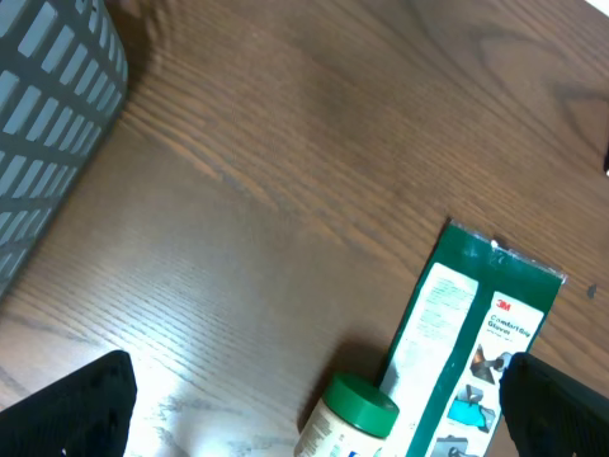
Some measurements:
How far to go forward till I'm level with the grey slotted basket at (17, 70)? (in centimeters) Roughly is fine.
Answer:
~13 cm
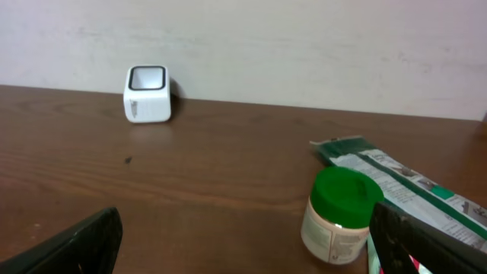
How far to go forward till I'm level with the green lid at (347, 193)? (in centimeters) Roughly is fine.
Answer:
~12 cm
